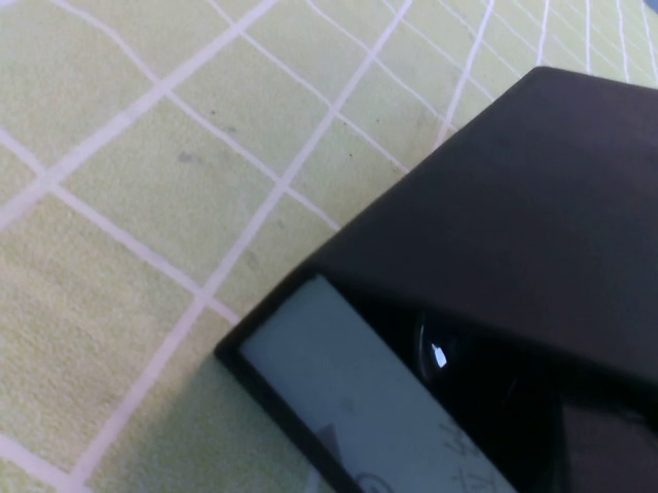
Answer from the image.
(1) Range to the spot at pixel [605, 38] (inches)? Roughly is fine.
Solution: 18 inches
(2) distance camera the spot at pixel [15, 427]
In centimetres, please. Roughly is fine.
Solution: 10 centimetres
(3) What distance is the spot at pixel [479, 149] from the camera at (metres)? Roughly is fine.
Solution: 0.15 metres
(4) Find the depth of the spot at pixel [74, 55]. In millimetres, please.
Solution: 148 millimetres
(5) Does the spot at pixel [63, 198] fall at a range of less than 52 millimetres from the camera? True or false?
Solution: false
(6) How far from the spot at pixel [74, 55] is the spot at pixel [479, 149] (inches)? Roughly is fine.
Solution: 4 inches
